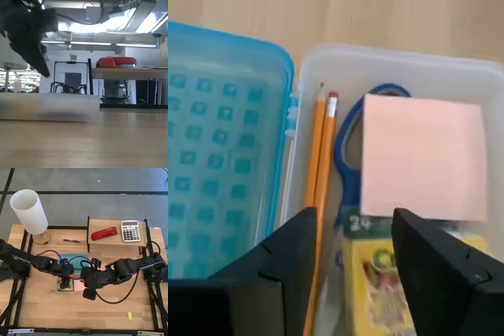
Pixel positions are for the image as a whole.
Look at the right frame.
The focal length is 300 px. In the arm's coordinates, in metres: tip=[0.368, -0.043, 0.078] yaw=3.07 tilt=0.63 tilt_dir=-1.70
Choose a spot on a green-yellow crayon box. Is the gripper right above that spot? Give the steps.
Green-yellow crayon box: pixel (377, 271)
Spot straight below the gripper: (342, 235)
Gap right in the image ≈ 0.015 m
Gap up in the image ≈ -0.018 m
Image right, in the arm's axes = (cos(yaw), sin(yaw)) = (cos(3.07), sin(3.07)) = (-0.997, 0.072)
Image up, in the arm's axes = (-sin(yaw), cos(yaw)) = (-0.072, -0.997)
Move = gap right * image right + gap up * image up = 0.015 * (-0.997, 0.072) + (-0.018) * (-0.072, -0.997) = (-0.014, 0.019) m
New position = tip + move = (0.368, -0.043) + (-0.014, 0.019) = (0.354, -0.024) m
Distance to move = sqrt((-0.014)^2 + 0.019^2) = 0.024 m
Lined up (within 0.02 m)? 0.024 >= 0.02, so no
